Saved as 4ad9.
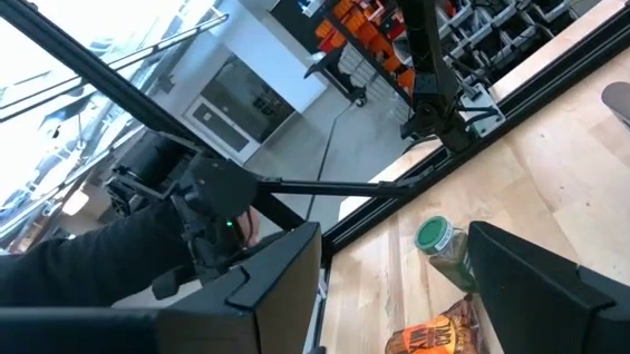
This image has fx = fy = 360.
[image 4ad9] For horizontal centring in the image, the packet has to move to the left.
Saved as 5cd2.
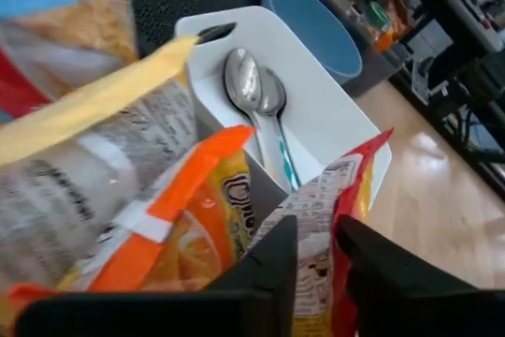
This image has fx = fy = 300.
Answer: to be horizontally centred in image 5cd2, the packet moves right.
